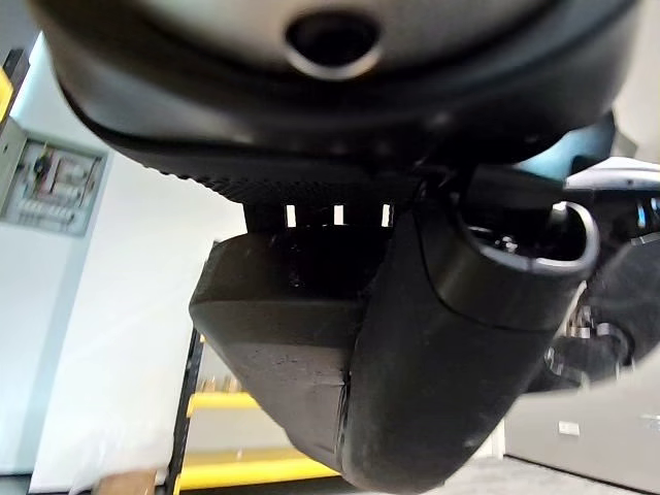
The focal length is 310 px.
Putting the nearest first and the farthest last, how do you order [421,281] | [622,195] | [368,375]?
[421,281], [368,375], [622,195]

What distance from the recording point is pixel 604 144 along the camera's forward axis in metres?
0.069

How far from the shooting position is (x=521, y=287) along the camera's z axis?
6.4 centimetres

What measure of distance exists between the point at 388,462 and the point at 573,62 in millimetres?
113

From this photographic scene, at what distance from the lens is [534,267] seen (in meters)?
0.062

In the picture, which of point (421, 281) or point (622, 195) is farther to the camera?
point (622, 195)

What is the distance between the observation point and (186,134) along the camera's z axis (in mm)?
64

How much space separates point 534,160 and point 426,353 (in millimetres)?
49

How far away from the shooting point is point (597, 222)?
184 millimetres

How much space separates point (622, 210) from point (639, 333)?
0.227 feet

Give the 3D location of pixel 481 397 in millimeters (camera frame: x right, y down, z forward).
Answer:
(35, 36, 82)

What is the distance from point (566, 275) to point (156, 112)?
3.43 inches

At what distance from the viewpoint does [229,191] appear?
0.291 feet

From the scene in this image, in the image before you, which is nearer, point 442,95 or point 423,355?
point 442,95

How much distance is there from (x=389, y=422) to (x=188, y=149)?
3.58 inches

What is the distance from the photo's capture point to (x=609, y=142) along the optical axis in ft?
0.227

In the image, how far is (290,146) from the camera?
0.210ft

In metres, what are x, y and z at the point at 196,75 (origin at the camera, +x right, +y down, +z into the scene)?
(-0.026, -0.033, 0.055)

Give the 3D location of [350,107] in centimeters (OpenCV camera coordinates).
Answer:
(0.1, -2.8, 5.8)

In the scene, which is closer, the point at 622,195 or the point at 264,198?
the point at 264,198

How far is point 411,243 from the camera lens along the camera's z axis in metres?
0.073

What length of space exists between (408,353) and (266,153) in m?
0.058

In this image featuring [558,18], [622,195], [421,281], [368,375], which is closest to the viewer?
[558,18]
